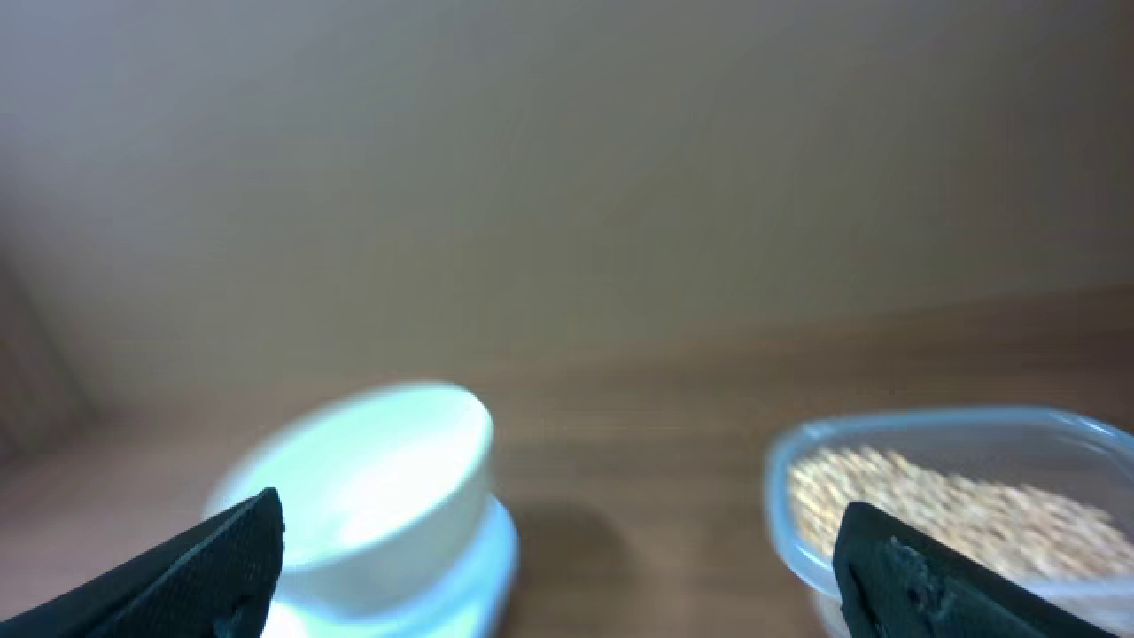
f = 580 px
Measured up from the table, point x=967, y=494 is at 38 mm.
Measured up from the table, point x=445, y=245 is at 149 mm.
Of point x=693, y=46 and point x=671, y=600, point x=693, y=46 is higher.
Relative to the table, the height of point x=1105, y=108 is 158 mm.
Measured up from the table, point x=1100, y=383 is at 0 mm.
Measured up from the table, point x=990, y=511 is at 37 mm.
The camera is 275 mm above the table.
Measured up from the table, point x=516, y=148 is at 235 mm.
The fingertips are 210 mm off the table.
